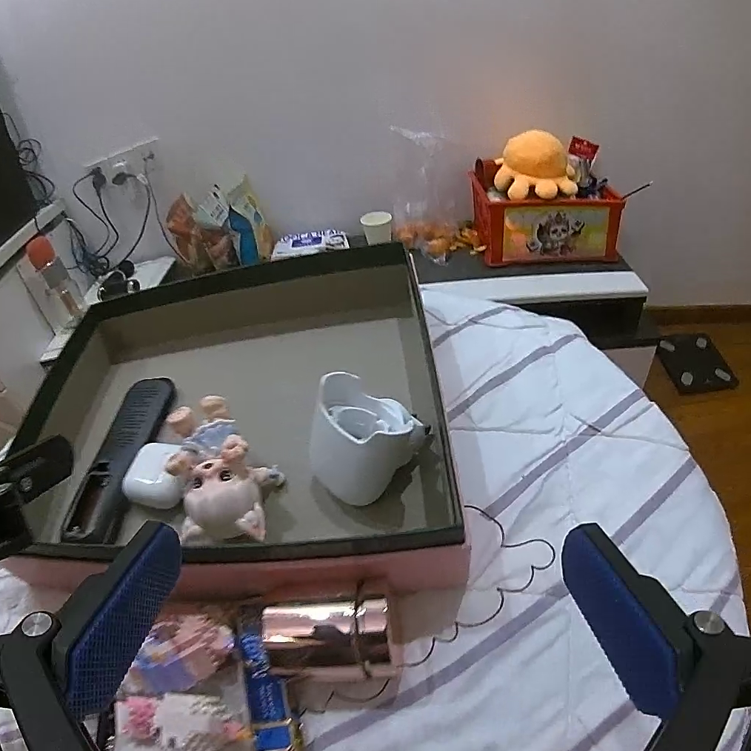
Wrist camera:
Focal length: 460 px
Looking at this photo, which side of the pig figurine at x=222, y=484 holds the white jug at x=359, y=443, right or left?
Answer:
Right
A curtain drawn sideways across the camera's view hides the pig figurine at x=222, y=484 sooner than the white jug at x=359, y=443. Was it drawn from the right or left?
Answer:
Left
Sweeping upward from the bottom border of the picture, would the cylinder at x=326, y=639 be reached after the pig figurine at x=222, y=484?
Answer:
No
